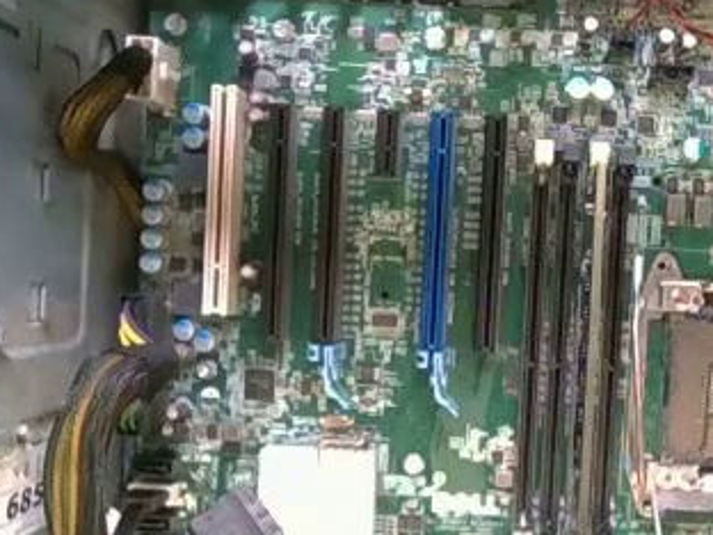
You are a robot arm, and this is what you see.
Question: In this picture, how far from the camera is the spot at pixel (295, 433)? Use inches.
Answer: 13.9

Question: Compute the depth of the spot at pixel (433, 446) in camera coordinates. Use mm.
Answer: 345

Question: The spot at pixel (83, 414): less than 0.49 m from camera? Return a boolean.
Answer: True

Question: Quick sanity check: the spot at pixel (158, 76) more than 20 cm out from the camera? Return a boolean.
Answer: True

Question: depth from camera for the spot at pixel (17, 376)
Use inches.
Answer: 11.6

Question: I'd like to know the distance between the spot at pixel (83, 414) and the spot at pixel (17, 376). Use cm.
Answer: 3.0

